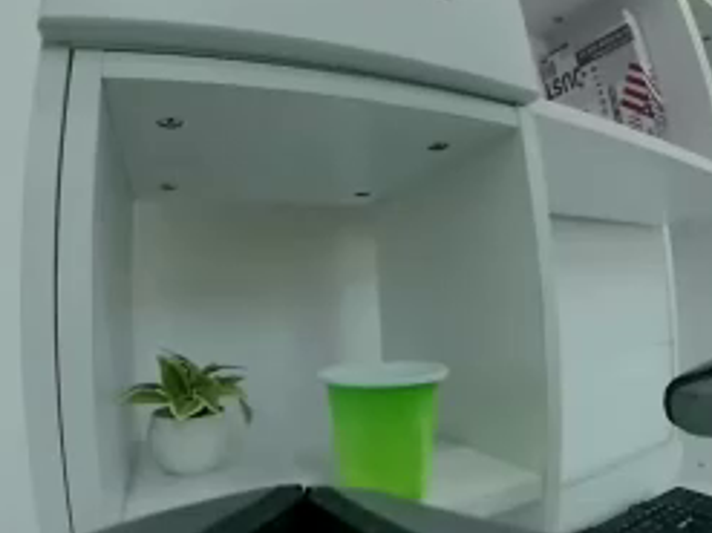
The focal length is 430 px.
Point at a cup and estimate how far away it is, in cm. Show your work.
Pixel: (381, 427)
Endpoints: (329, 418), (435, 433)
Size in pixels = √((435 − 329)² + (433 − 418)²) = 107 px
True size ≈ 5.7 cm
Distance = focal length × true size ÷ size in pixels = 430 × 5.7 ÷ 107 = 22.9 cm
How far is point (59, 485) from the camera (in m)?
0.16
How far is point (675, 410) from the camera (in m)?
0.17
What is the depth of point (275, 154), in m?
0.30
